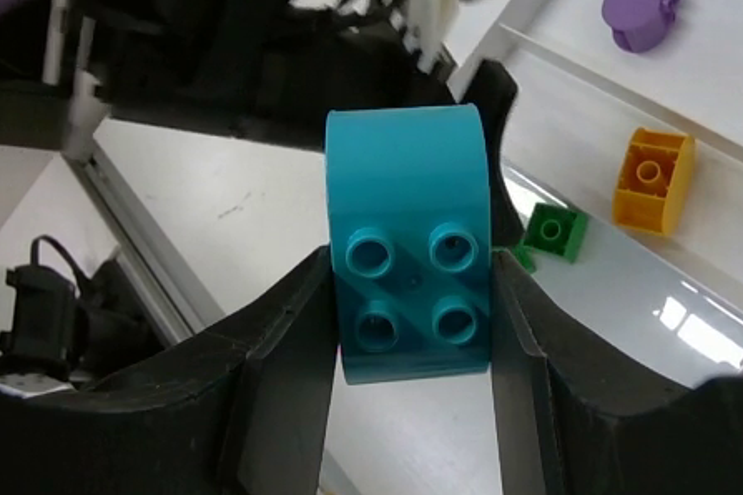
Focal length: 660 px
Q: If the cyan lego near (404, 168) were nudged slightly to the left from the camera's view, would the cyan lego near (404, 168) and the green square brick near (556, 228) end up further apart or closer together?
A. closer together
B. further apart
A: B.
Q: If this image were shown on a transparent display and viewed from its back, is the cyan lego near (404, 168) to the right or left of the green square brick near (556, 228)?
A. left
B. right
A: B.
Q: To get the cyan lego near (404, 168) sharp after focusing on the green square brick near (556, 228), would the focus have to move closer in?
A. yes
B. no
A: A.
